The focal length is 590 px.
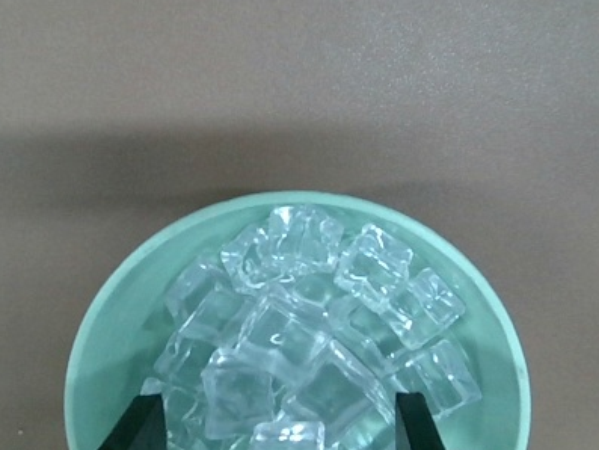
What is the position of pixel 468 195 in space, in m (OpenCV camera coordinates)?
(0.061, -0.011, 0.208)

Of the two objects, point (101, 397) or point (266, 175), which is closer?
point (101, 397)

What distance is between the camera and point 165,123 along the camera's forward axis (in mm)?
206

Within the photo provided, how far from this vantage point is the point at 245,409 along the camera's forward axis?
0.641 feet

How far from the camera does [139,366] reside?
7.51 inches

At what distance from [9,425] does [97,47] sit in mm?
149

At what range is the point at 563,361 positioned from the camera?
21.9 cm

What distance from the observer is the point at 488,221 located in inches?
8.23

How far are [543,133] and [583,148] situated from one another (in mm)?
15

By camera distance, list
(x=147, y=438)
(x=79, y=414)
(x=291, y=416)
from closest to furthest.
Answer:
(x=147, y=438) → (x=79, y=414) → (x=291, y=416)

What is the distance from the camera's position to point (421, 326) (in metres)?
0.186

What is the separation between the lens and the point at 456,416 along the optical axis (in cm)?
18.5

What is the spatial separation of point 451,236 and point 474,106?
0.047 meters

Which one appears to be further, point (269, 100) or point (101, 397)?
point (269, 100)

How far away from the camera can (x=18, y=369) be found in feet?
0.744

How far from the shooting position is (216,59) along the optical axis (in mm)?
201

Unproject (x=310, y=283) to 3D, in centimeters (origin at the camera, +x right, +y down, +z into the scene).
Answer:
(0.3, 1.9, 18.9)

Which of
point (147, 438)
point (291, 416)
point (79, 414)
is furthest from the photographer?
point (291, 416)

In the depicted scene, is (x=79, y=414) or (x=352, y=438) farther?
(x=352, y=438)

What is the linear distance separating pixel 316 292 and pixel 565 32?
12.3 cm

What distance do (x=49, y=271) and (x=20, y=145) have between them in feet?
0.154

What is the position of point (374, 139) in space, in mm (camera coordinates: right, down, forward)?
(27, -30, 205)

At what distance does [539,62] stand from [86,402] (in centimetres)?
18.3
